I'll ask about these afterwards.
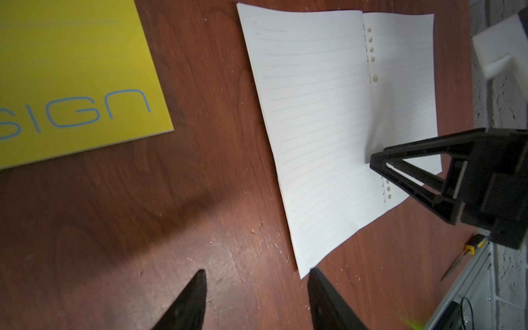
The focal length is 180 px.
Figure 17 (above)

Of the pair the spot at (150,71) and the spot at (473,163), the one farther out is the spot at (473,163).
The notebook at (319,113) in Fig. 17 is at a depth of 17.5 cm.
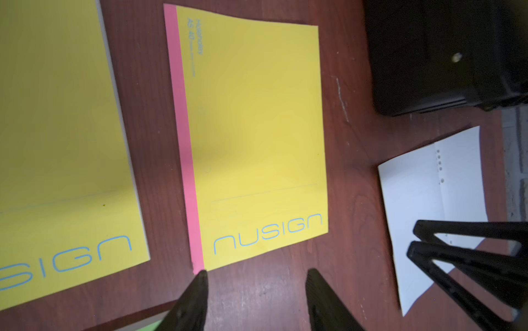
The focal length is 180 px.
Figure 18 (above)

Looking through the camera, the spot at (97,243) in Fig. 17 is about 10.5 cm away.
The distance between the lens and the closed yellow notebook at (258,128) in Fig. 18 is 18.5 cm.
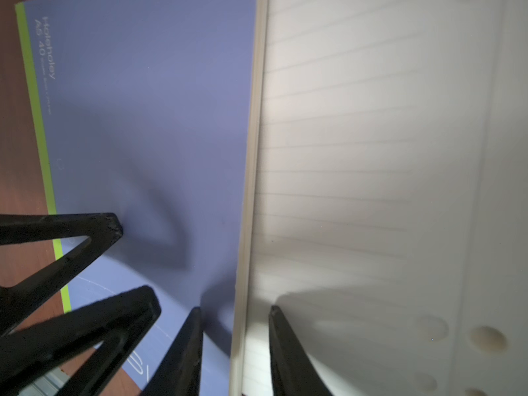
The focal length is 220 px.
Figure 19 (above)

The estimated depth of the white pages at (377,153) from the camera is 7.0 cm.
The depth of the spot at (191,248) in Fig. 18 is 16.1 cm.
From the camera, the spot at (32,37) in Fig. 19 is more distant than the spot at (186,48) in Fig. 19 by 3.2 cm.
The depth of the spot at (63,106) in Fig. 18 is 13.0 cm.
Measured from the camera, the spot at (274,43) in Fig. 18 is 19.2 cm away.
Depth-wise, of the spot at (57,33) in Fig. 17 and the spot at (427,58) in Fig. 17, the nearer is the spot at (57,33) in Fig. 17.
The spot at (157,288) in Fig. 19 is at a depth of 11.2 cm.
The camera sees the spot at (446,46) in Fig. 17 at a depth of 29.4 cm.
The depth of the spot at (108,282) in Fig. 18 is 14.0 cm.
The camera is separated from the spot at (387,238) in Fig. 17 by 24.1 cm.
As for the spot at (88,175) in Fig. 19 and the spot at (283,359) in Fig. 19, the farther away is the spot at (88,175) in Fig. 19.
